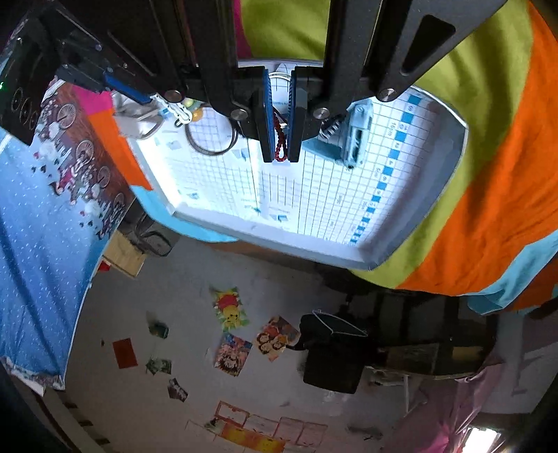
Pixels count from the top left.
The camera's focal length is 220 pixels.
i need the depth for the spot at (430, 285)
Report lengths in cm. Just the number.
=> 33.0
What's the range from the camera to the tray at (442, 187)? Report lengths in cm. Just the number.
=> 14.9
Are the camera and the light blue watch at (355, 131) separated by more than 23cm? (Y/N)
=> N.
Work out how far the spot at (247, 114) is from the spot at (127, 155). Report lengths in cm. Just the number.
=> 34.0
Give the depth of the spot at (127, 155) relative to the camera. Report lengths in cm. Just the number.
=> 29.4
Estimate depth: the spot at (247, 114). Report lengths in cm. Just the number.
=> 7.6
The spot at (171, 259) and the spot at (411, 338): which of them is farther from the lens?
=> spot at (171, 259)
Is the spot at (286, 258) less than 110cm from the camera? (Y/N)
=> N.
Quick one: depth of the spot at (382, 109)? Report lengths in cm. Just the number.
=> 14.8
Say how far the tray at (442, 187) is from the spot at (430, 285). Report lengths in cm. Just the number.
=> 29.2
